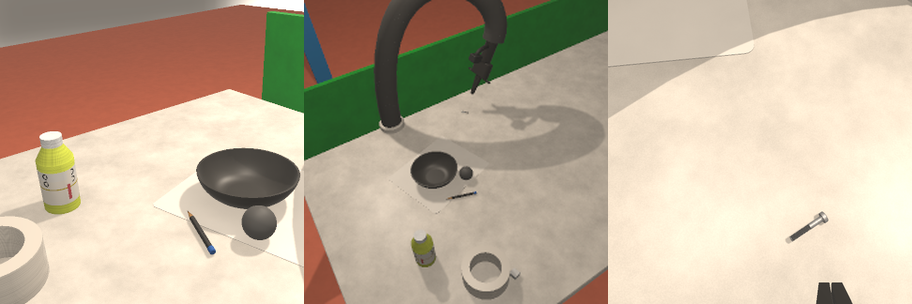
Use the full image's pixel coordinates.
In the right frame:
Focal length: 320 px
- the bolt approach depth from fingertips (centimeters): 7.2
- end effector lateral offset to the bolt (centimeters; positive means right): -0.7
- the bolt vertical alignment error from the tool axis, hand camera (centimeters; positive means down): -0.8
